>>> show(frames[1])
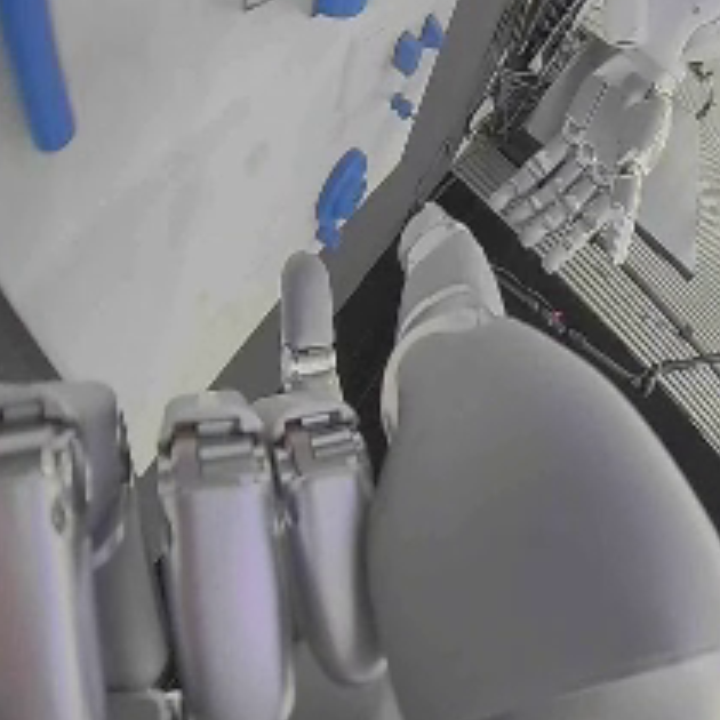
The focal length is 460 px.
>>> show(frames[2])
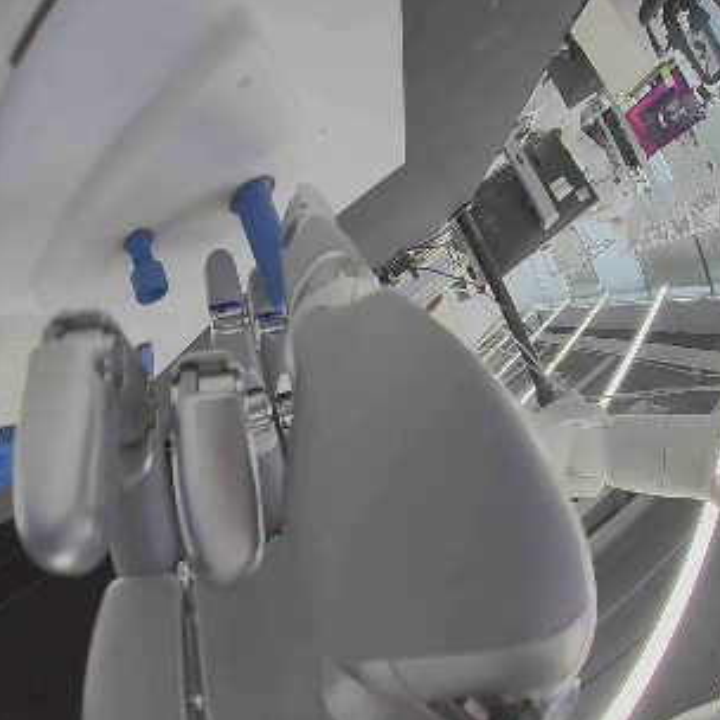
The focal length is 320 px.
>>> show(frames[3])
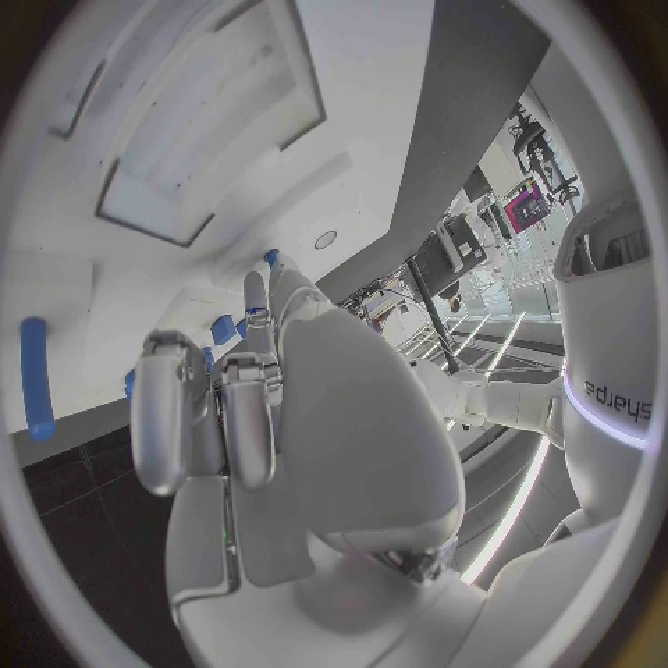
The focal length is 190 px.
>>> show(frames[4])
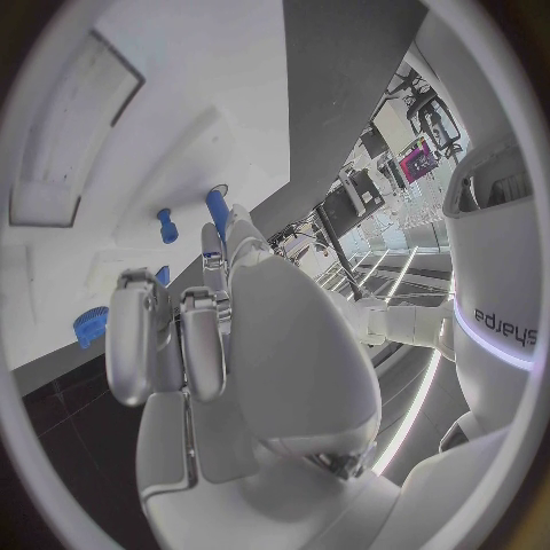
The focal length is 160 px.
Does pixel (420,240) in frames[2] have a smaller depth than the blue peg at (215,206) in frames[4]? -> No
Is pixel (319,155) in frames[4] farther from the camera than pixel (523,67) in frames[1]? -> No
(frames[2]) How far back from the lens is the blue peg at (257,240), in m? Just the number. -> 0.123
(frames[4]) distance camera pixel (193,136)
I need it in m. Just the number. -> 0.073
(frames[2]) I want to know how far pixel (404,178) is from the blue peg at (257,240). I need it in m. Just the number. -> 0.174
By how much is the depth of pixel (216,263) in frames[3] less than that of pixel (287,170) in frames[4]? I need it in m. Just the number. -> 0.086
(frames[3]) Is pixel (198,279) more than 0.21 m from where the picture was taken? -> No
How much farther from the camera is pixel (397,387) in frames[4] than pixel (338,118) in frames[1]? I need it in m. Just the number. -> 1.792
